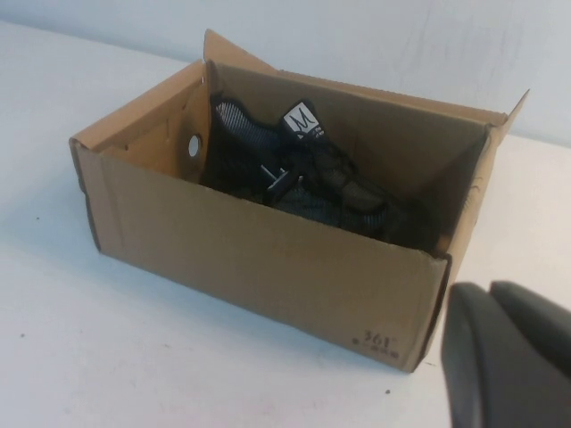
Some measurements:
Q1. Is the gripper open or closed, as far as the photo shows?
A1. Can't tell; only part of it is visible

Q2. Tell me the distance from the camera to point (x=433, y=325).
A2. About 387mm

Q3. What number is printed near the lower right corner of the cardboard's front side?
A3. 361

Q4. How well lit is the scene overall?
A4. The scene is brightly lit, though the inside of the container is darker.

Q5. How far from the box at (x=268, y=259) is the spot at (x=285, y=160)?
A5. About 142mm

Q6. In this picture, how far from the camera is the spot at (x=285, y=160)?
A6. About 530mm

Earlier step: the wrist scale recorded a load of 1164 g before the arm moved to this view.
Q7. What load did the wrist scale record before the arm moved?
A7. 1164 g

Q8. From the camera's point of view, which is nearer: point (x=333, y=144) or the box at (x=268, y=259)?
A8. The box at (x=268, y=259)

